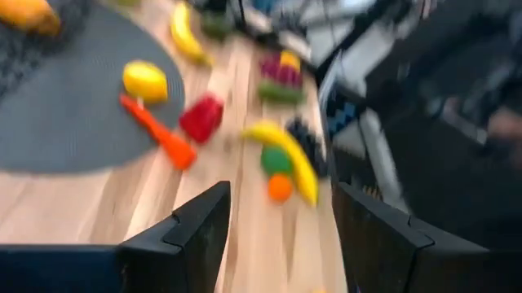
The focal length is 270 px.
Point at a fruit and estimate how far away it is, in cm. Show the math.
Location: (143, 76)
Opposite edges: (123, 81), (166, 81)
Apparent size = 166 − 123 = 43 px
Real size ≈ 6.3 cm
Depth = focal length × real size / apparent size = 270 × 6.3 / 43 = 39.6 cm
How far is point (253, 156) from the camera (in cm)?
49.1
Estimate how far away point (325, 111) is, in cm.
72.6
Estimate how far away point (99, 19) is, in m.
0.455
